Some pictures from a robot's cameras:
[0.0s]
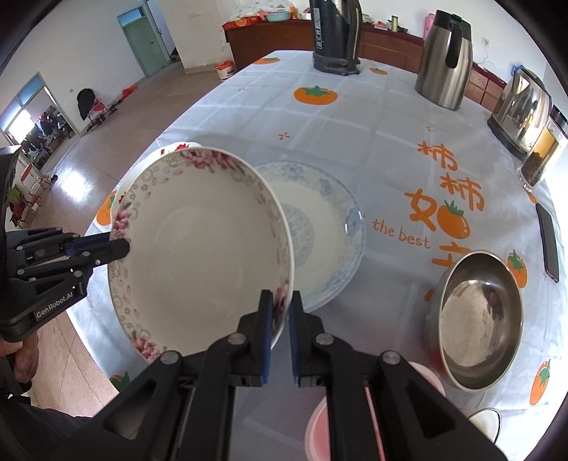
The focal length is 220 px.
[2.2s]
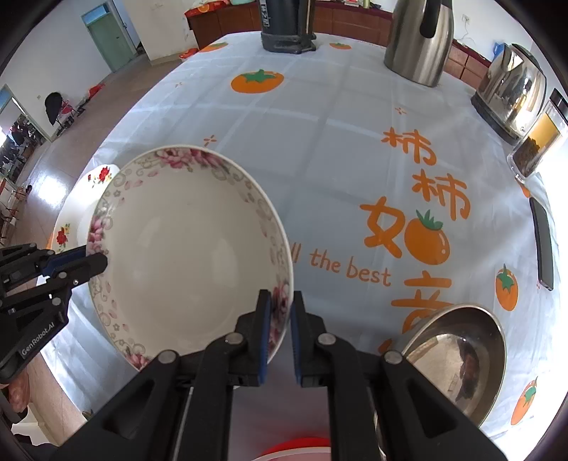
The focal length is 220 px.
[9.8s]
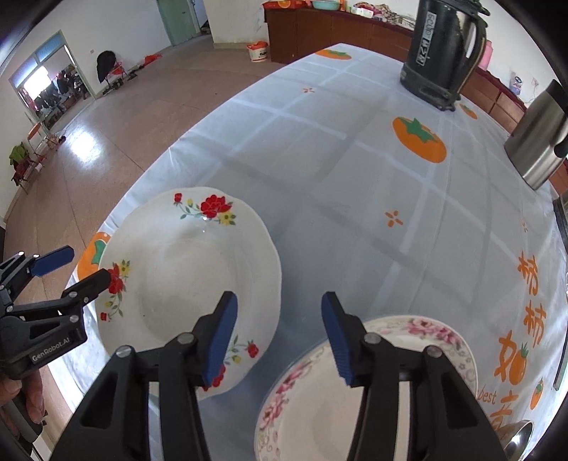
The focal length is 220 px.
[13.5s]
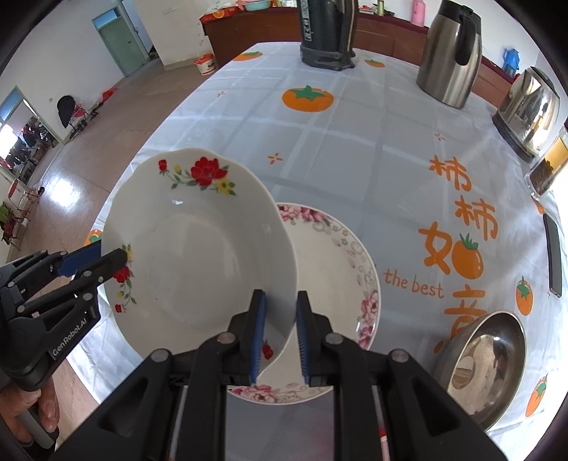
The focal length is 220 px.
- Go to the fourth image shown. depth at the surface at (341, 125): 28 cm
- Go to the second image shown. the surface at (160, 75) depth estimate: 210 cm
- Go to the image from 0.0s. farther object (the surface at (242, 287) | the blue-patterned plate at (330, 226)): the blue-patterned plate at (330, 226)
